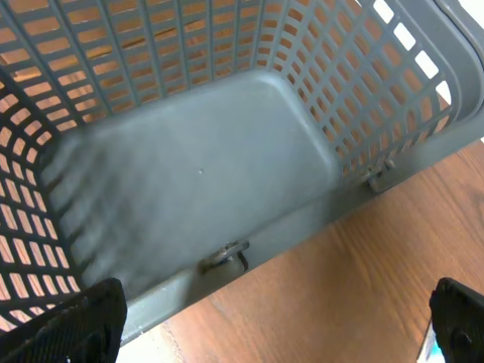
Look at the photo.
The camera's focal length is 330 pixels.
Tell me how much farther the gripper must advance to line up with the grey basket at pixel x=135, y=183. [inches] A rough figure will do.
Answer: 12 inches
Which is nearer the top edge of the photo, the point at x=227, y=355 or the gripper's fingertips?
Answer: the gripper's fingertips
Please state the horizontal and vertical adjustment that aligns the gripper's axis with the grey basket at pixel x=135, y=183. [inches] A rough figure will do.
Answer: left by 7 inches, then down by 5 inches
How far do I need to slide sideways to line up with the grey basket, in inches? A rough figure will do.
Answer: left by 7 inches
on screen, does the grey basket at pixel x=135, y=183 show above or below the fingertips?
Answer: above
